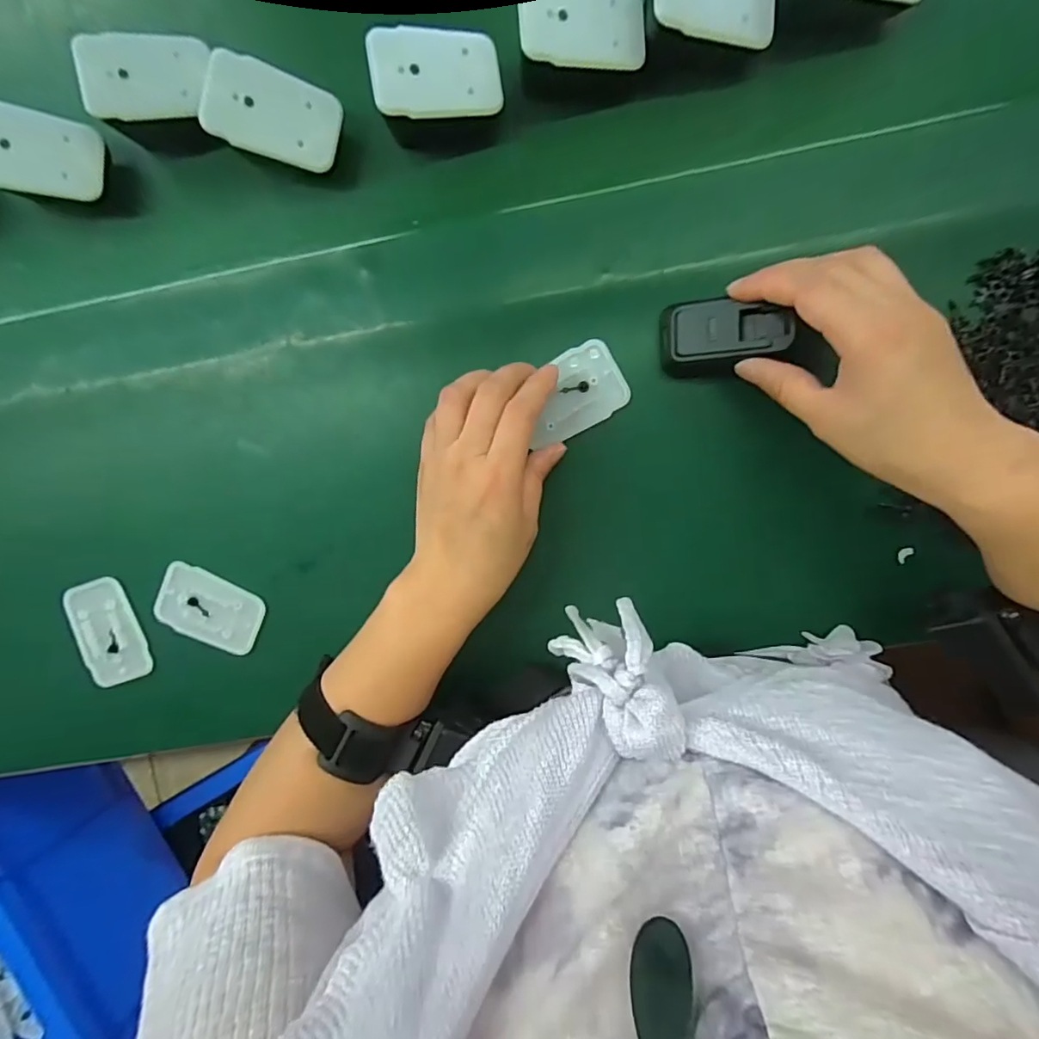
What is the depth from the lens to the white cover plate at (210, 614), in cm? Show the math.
Edges: (159, 589), (260, 630)
Physical size parallel to the image plane ≈ 7.2 cm
Size in the image = √((260 - 159)² + (630 - 589)²) = 109 px
Focal length ≈ 530 px
Depth = focal length × physical size / size in the image = 530 × 7.2 / 109 = 35.0 cm
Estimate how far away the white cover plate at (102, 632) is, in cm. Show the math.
Edges: (88, 582), (125, 683)
Physical size parallel to the image plane ≈ 7.3 cm
Size in the image = √((125 - 88)² + (683 - 582)²) = 108 px
Depth = focal length × physical size / size in the image = 530 × 7.3 / 108 = 35.8 cm
